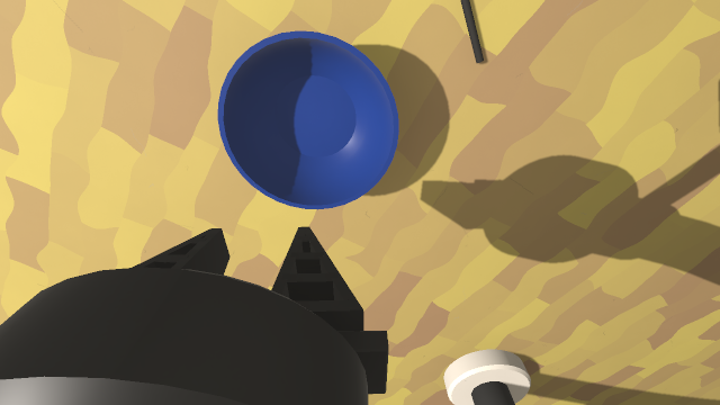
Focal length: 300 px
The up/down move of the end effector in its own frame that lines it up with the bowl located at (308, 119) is 2.6 cm up.
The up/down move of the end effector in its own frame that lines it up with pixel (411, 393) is 30.3 cm down.
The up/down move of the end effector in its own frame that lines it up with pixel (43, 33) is 7.5 cm up.
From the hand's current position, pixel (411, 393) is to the right.
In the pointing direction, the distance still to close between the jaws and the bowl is 9.4 cm.
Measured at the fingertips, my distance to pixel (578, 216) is 24.4 cm.
